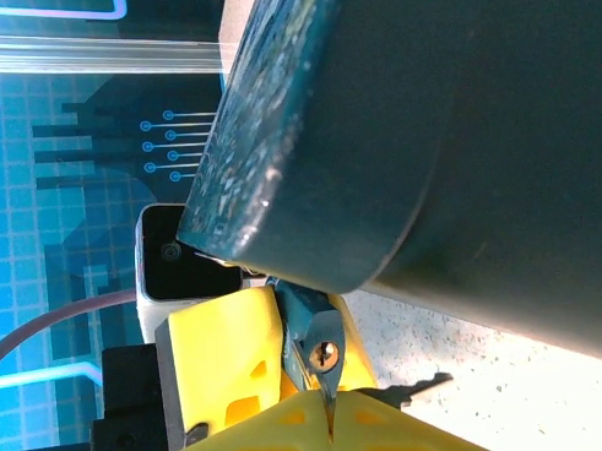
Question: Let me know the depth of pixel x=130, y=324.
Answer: ~758 mm

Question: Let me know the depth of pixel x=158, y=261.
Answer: ~199 mm

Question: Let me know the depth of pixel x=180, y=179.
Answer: ~828 mm

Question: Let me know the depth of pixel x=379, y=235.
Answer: ~67 mm

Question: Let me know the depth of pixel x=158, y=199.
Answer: ~812 mm

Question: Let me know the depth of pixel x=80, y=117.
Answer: ~807 mm

